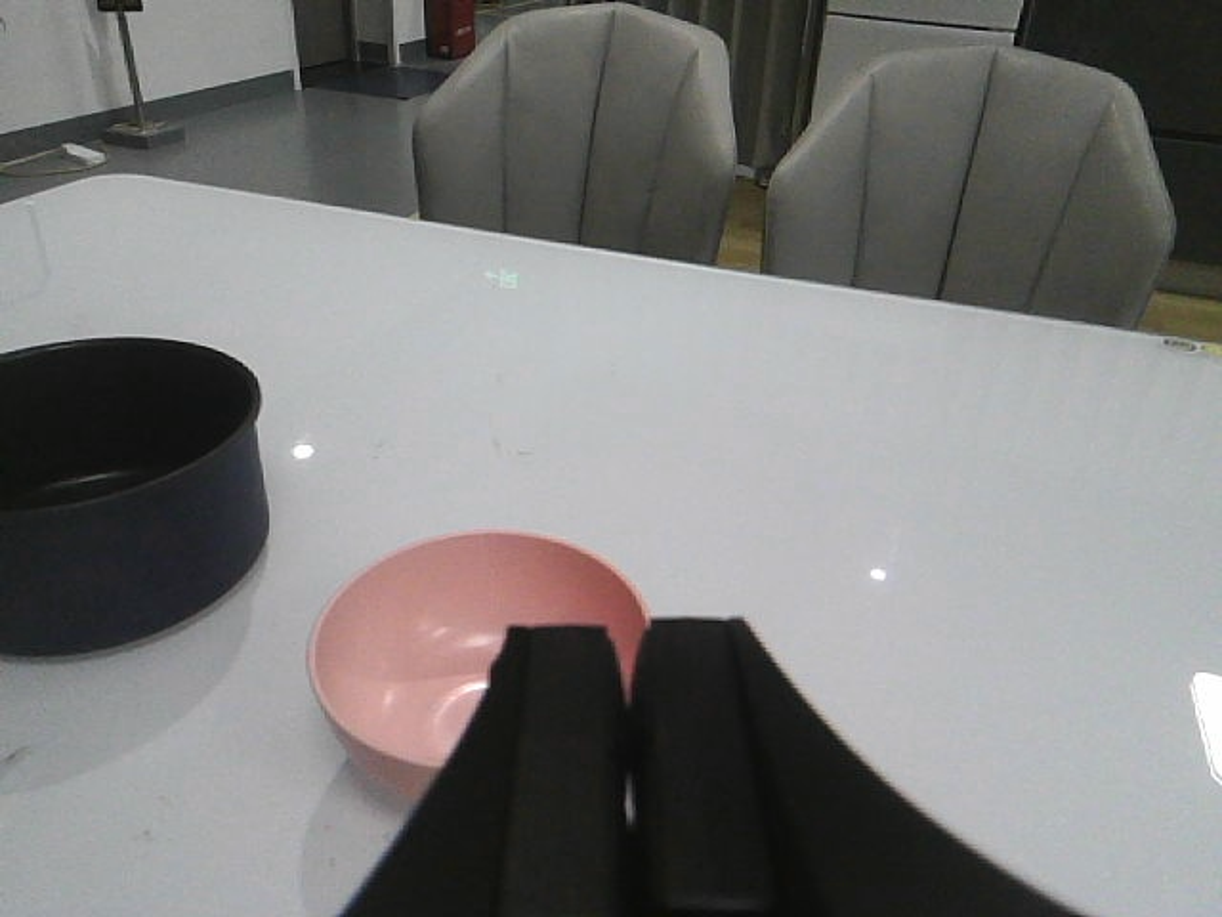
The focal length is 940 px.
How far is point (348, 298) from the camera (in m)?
0.803
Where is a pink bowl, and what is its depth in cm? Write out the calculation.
Position in the image: (405, 644)
Endpoints: (327, 713), (610, 565)
Size in the image = √((610 − 327)² + (713 − 565)²) = 319 px
Real size ≈ 13.0 cm
Distance = focal length × real size / size in the image = 940 × 13.0 / 319 = 38.3 cm
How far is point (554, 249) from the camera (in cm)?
93.7
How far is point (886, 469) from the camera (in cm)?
60.9
